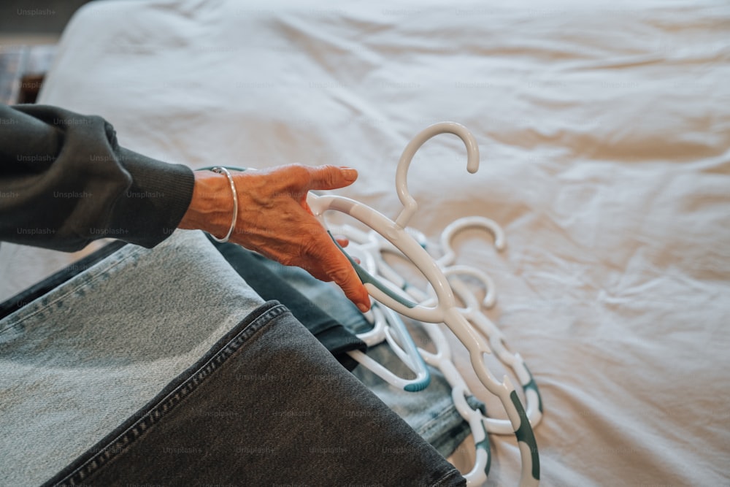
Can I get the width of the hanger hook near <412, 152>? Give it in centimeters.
~5.9 cm
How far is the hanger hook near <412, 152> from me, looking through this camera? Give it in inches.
~24.8 in
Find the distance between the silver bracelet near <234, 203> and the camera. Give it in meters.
~0.611 m
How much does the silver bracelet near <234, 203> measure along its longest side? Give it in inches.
~2.4 in
